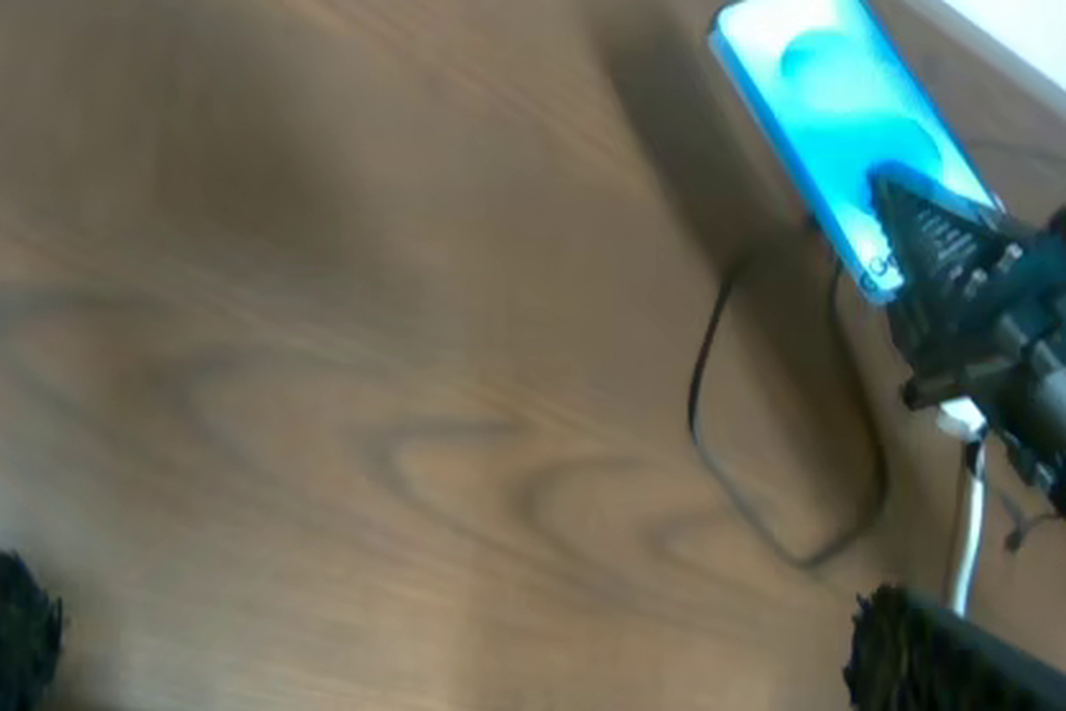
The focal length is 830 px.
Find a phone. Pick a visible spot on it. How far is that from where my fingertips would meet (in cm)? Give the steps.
Where the fingertips would meet: at (444, 627), depth: about 9.5 cm
Phone: at (832, 90), depth: about 38.3 cm
Ahead = object depth - fingertip depth = 38.3 - 9.5 = 28.8 cm
Right of the fingertips: about 17.7 cm
Down from the fingertips: about -14.6 cm
Total distance = sqrt(ahead^2 + right^2 + down^2) = sqrt(28.8^2 + 17.7^2 + (-14.6)^2) = 36.8 cm
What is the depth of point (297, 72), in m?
0.47
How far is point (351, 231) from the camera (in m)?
0.47
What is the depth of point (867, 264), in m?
0.38
